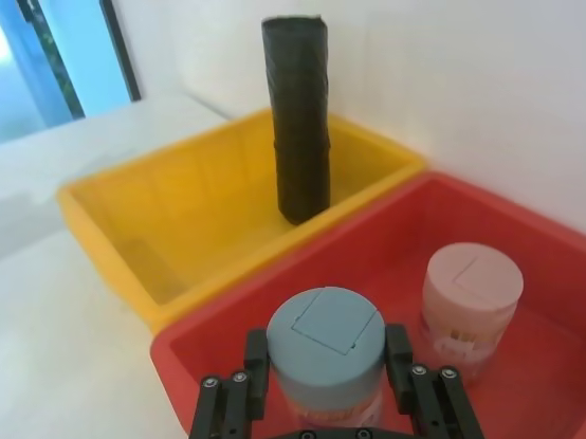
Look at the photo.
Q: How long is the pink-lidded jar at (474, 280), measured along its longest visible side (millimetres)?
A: 74 mm.
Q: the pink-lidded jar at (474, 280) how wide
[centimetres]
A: 4.6 cm.
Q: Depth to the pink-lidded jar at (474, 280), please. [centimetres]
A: 21.7 cm.
